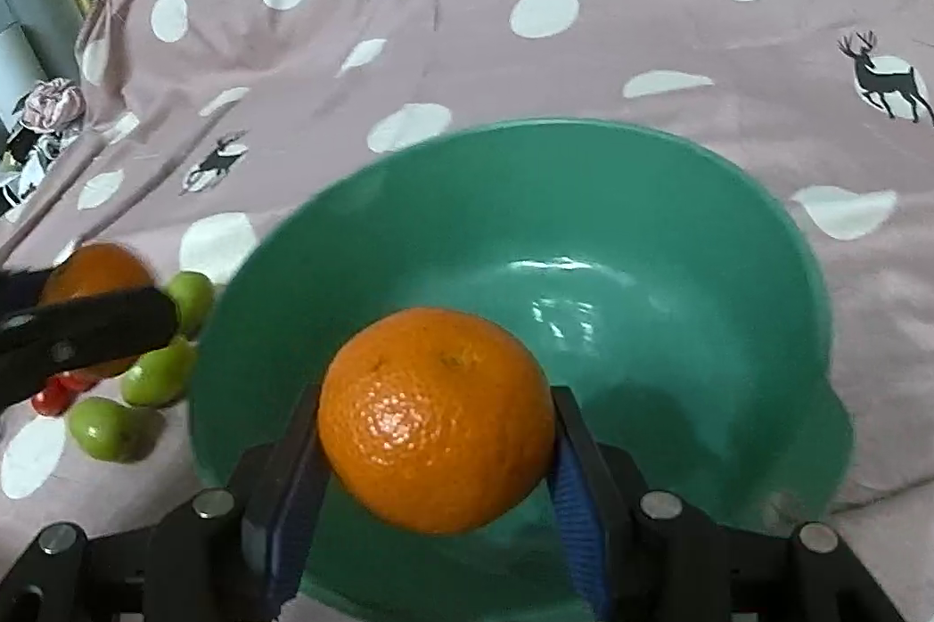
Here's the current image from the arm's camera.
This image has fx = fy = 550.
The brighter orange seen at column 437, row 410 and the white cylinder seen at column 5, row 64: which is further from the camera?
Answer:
the white cylinder
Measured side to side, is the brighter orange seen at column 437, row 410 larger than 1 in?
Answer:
yes
